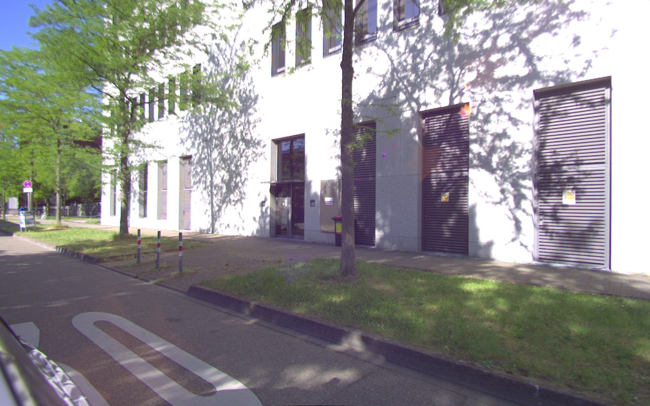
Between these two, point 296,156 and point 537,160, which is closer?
point 537,160

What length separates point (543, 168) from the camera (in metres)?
8.42

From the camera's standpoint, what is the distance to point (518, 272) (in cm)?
772

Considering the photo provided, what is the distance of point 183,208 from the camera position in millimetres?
20475

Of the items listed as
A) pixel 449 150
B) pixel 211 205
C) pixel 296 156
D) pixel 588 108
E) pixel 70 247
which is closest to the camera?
pixel 588 108

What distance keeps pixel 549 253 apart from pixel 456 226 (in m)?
2.29

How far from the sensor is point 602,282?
21.4 feet

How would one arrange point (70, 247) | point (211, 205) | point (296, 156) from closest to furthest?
point (70, 247), point (211, 205), point (296, 156)

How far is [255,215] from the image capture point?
15371 mm

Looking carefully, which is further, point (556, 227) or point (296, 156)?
point (296, 156)

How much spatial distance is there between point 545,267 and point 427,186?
3.65m

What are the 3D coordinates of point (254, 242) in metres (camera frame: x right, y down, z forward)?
(-2.78, 1.67, 14.21)

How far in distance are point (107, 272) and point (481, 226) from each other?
10093mm

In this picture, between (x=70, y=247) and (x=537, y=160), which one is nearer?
(x=537, y=160)

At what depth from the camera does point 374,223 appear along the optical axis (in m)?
11.5

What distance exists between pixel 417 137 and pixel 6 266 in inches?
495

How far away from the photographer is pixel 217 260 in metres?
10.2

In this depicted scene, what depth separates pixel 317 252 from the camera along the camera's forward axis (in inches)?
443

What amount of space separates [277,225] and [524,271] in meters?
9.76

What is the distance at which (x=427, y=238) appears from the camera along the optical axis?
1033 cm

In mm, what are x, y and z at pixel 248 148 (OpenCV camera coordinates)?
(-3368, -2445, 15873)

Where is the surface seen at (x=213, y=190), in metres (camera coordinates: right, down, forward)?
(-5.56, -0.59, 17.68)

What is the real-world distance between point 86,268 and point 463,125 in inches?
456
